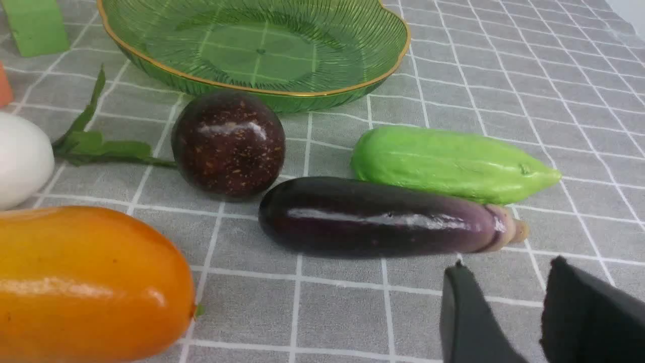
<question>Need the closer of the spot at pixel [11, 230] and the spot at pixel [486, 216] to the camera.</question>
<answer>the spot at pixel [11, 230]</answer>
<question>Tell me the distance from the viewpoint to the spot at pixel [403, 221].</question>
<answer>24.6 centimeters</answer>
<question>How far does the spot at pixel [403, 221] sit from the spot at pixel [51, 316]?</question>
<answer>16.3 centimeters</answer>
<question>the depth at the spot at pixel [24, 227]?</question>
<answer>16.9 centimeters</answer>
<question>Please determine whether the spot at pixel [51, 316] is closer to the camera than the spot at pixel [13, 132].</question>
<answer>yes</answer>
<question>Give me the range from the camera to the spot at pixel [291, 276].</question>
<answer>24.5 centimeters</answer>
